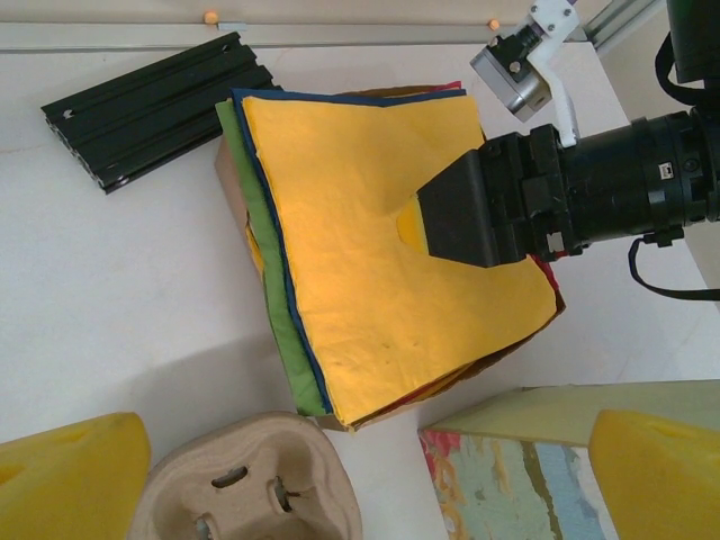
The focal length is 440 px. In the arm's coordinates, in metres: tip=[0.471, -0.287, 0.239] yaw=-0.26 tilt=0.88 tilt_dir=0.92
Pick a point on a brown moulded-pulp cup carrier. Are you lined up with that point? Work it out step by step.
Brown moulded-pulp cup carrier: pixel (253, 489)
Going straight down, the gripper lands at: (243, 431)
Offset right in the picture ≈ 0.015 m
Offset up in the picture ≈ -0.033 m
Picture right, in the arm's axes = (cos(yaw), sin(yaw)) = (cos(-0.26), sin(-0.26)) = (0.966, -0.257)
Picture up, in the arm's axes = (-sin(yaw), cos(yaw)) = (0.257, 0.966)
Move = offset right * picture right + offset up * picture up = 0.015 * (0.966, -0.257) + (-0.033) * (0.257, 0.966) = (0.006, -0.036) m
Goal = tip + move = (0.471, -0.287) + (0.006, -0.036) = (0.477, -0.323) m
Length of the move = sqrt(0.006^2 + (-0.036)^2) = 0.036 m
Lined up (within 0.02 m)? 0.036 >= 0.02, so no
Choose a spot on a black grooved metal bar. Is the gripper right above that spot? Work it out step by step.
Black grooved metal bar: pixel (158, 107)
Going straight down, the gripper lands at: (243, 431)
Offset right in the picture ≈ -0.069 m
Offset up in the picture ≈ 0.208 m
Picture right, in the arm's axes = (cos(yaw), sin(yaw)) = (cos(-0.26), sin(-0.26)) = (0.966, -0.257)
Picture up, in the arm's axes = (-sin(yaw), cos(yaw)) = (0.257, 0.966)
Move = offset right * picture right + offset up * picture up = -0.069 * (0.966, -0.257) + 0.208 * (0.257, 0.966) = (-0.013, 0.219) m
Goal = tip + move = (0.471, -0.287) + (-0.013, 0.219) = (0.458, -0.068) m
Length of the move = sqrt((-0.013)^2 + 0.219^2) = 0.219 m
Lined up (within 0.02 m)? 0.219 >= 0.02, so no
